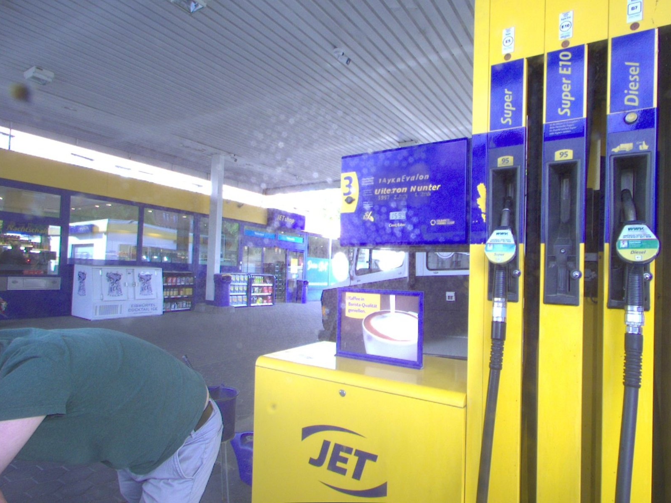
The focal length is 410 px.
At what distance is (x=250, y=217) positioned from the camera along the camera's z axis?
14.7 meters

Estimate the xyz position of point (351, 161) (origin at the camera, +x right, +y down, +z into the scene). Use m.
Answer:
(0.06, -0.31, 1.46)

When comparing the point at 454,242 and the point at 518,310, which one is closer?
the point at 454,242

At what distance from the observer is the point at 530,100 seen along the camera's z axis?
4.41ft

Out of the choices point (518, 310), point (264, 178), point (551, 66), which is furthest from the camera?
point (264, 178)

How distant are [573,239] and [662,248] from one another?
20cm

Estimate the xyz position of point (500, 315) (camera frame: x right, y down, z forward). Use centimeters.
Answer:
(199, 75, 496)

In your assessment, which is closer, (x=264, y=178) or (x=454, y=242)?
(x=454, y=242)

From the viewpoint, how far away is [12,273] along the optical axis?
33.3 ft

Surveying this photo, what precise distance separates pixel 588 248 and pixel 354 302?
5.02 meters

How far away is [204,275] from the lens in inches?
517

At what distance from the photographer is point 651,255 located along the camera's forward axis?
3.47 ft

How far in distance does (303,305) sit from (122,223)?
25.2ft

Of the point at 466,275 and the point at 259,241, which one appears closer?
the point at 466,275

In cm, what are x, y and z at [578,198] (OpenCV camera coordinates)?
(77, -16, 131)

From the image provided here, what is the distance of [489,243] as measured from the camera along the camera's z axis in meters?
1.17

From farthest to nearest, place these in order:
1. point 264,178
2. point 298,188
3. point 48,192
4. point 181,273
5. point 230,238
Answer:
point 230,238 > point 298,188 > point 264,178 > point 181,273 > point 48,192

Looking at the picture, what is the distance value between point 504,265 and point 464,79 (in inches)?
21.3

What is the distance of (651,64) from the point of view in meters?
1.02

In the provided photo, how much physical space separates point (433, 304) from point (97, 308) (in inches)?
308

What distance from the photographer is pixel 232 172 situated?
48.4 feet

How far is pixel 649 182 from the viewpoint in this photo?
1.18 metres

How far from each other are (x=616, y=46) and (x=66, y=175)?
1114cm
